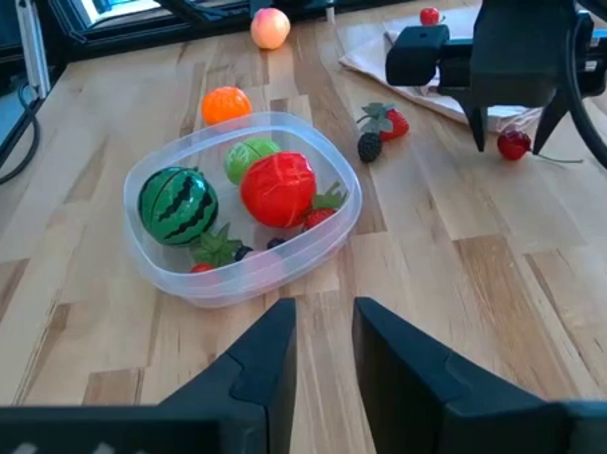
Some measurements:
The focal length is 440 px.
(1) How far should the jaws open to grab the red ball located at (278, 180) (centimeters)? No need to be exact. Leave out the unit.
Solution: 5
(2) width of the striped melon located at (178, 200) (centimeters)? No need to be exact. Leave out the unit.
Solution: 6
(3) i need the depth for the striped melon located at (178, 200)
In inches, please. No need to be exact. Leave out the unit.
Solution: 12
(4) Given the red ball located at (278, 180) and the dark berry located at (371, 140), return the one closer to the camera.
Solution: red ball
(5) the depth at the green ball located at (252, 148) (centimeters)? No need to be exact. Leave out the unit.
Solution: 35
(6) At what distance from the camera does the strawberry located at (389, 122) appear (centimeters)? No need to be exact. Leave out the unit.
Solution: 39
